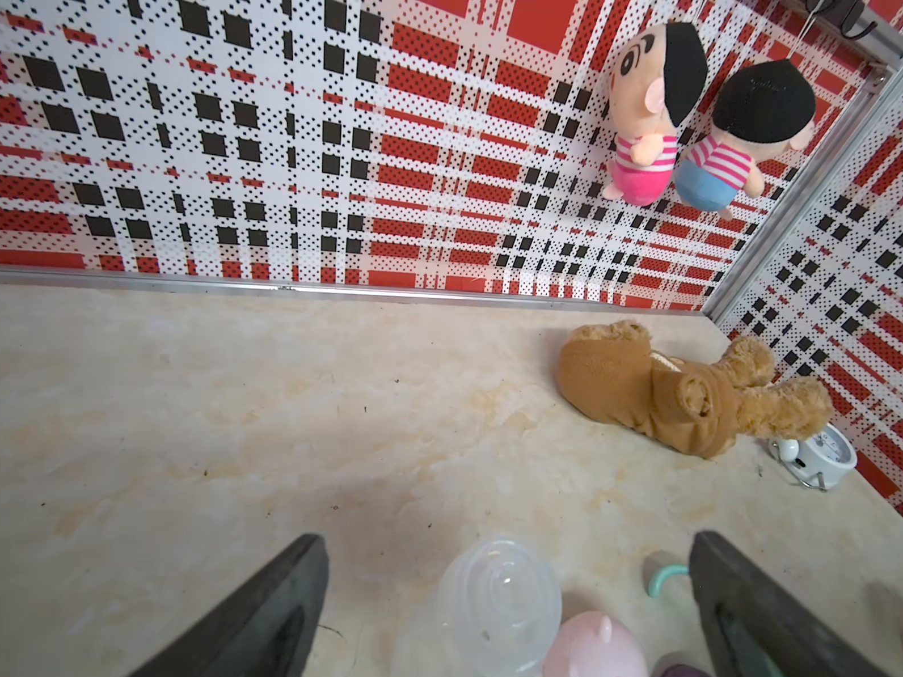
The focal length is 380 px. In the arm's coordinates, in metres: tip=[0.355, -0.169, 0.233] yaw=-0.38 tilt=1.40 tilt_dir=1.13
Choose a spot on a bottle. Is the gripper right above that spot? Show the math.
Bottle: pixel (483, 627)
Going straight down, the gripper lands: below the picture
Gap right in the picture ≈ 0.018 m
Gap up in the picture ≈ 0.012 m
Picture right, in the arm's axes = (cos(yaw), sin(yaw)) = (cos(-0.38), sin(-0.38)) = (0.929, -0.371)
Picture up, in the arm's axes = (-sin(yaw), cos(yaw)) = (0.371, 0.929)
Move = gap right · picture right + gap up · picture up = 0.018 · (0.929, -0.371) + 0.012 · (0.371, 0.929) = (0.021, 0.004) m
New position = tip + move = (0.355, -0.169) + (0.021, 0.004) = (0.376, -0.165) m
Distance to move = √(0.021² + 0.004²) = 0.021 m
Lined up (within 0.02 m)? 0.021 ≥ 0.02, so no
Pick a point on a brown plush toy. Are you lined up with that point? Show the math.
Brown plush toy: pixel (691, 405)
Going straight down, the gripper lands: below the picture
Gap right in the picture ≈ 0.227 m
Gap up in the picture ≈ 0.213 m
Picture right, in the arm's axes = (cos(yaw), sin(yaw)) = (cos(-0.38), sin(-0.38)) = (0.929, -0.371)
Picture up, in the arm's axes = (-sin(yaw), cos(yaw)) = (0.371, 0.929)
Move = gap right · picture right + gap up · picture up = 0.227 · (0.929, -0.371) + 0.213 · (0.371, 0.929) = (0.290, 0.114) m
New position = tip + move = (0.355, -0.169) + (0.290, 0.114) = (0.645, -0.055) m
Distance to move = √(0.290² + 0.114²) = 0.312 m
Lined up (within 0.02 m)? 0.312 ≥ 0.02, so no
